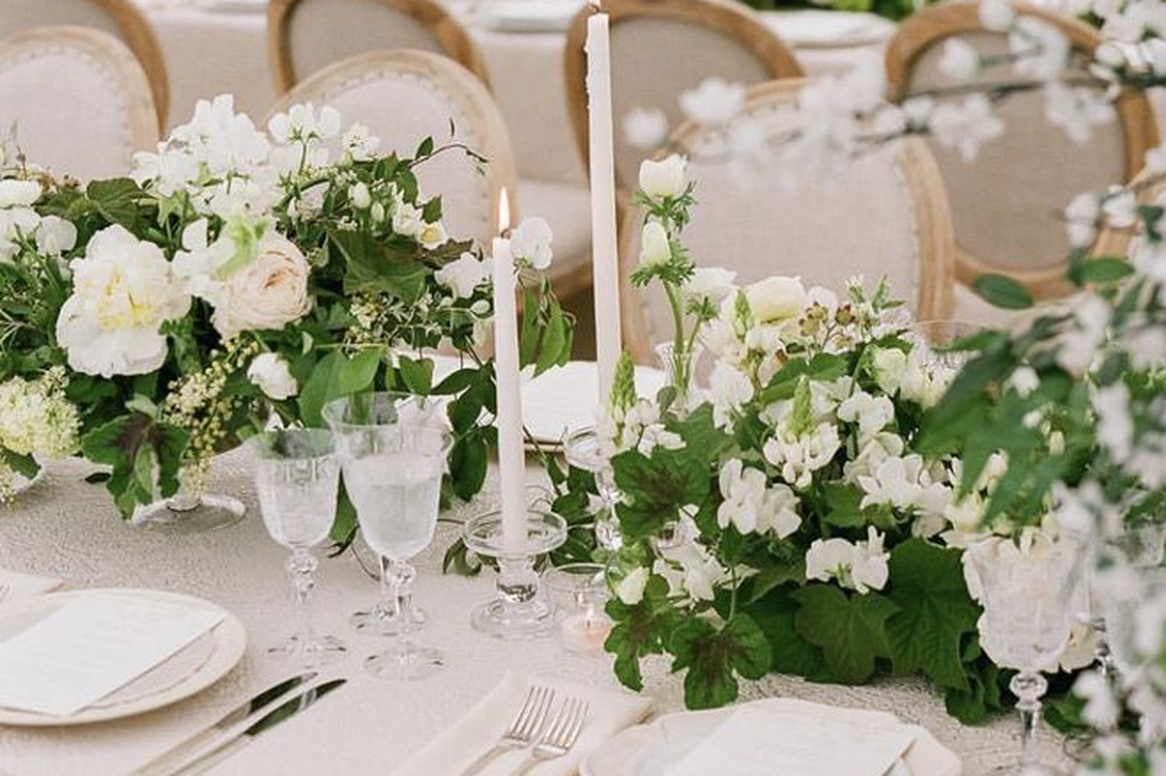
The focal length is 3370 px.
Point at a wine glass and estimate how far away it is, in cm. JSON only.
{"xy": [394, 502], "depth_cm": 249.2}
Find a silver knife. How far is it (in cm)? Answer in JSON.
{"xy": [247, 734], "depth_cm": 245.1}
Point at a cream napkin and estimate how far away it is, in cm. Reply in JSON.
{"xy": [463, 750], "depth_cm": 240.0}
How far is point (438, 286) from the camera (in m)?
2.852
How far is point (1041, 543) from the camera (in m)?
2.293
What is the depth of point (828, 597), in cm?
249.3
